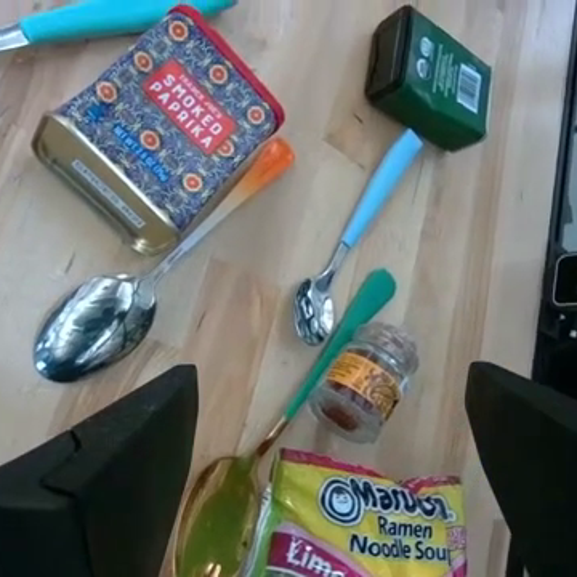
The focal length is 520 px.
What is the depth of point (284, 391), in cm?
27.0
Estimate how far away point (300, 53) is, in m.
0.299
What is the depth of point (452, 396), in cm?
34.2
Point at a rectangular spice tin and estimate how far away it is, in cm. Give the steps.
Position in the image: (164, 119)
Edges: (88, 199), (241, 62)
Size in pixels = √((241 - 88)² + (199 - 62)²) = 205 px
Real size ≈ 8.6 cm
Distance = focal length × real size / size in pixels = 520 × 8.6 / 205 = 21.8 cm
